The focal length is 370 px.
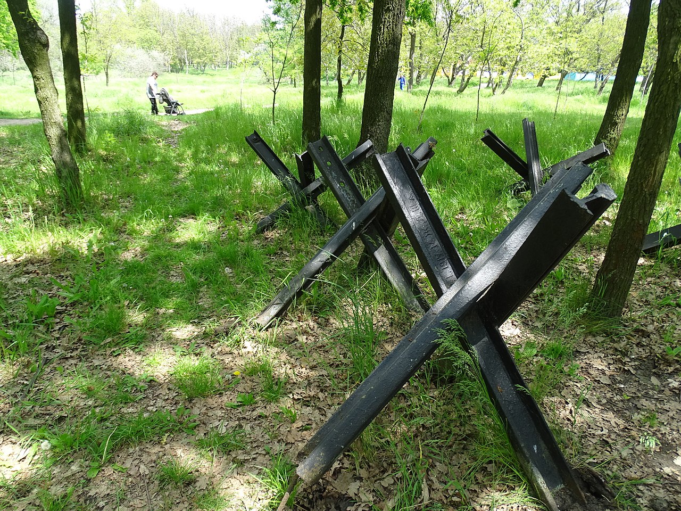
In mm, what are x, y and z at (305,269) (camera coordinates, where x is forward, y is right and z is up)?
(3016, -292, -112)

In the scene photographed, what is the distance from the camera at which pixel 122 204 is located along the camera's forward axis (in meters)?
5.00

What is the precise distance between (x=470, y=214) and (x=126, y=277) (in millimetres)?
3766

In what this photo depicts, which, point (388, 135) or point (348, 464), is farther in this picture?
point (388, 135)

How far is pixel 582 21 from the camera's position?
1054 inches

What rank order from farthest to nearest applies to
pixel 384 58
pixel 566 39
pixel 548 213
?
1. pixel 566 39
2. pixel 384 58
3. pixel 548 213

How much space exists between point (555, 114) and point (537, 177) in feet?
26.4

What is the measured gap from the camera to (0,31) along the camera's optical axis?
56.4ft

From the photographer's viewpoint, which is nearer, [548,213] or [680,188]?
[548,213]

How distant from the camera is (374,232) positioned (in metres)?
3.00

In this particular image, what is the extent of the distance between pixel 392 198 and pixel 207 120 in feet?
31.7

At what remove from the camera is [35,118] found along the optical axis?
12461 millimetres

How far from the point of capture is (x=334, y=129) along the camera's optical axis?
7152 mm

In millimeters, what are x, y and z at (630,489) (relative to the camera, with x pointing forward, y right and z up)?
(1750, 1387, -1122)

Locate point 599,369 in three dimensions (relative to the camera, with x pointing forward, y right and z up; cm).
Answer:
(250, 178, -78)

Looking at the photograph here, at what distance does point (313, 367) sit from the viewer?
8.87ft

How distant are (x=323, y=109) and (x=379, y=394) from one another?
9.53 m

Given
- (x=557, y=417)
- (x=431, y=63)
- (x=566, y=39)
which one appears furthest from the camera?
(x=431, y=63)

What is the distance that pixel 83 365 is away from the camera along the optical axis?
8.81ft

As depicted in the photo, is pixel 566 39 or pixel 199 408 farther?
pixel 566 39

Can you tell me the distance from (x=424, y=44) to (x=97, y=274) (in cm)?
3073

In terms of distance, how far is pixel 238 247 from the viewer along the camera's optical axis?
13.1 feet

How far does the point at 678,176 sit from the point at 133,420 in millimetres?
6740
